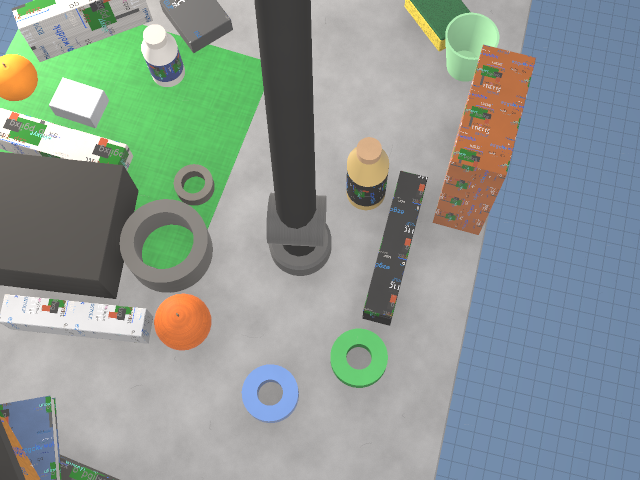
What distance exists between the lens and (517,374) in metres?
1.945

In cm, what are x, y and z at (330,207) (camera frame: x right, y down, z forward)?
(1.4, -4.3, 116.7)

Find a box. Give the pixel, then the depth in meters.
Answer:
(79, 102), 1.190 meters

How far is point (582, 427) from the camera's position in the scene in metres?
1.905

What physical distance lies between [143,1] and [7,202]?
344mm

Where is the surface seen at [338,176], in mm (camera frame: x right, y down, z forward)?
(25, -86, 1181)

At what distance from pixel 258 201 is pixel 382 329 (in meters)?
0.239

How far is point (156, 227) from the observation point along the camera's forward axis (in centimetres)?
115.7

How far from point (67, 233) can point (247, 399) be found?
300 mm

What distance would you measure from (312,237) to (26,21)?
0.500 m

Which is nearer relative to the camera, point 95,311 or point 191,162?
point 95,311

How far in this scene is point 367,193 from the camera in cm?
110.6

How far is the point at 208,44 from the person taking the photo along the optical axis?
49.13 inches

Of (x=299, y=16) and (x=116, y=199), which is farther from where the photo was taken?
(x=116, y=199)

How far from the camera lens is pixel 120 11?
121.4 cm

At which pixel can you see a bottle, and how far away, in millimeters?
(162, 56), 1159 millimeters

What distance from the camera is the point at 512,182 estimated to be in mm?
2090

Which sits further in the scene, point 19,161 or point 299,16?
point 19,161

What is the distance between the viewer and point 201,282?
3.732 ft
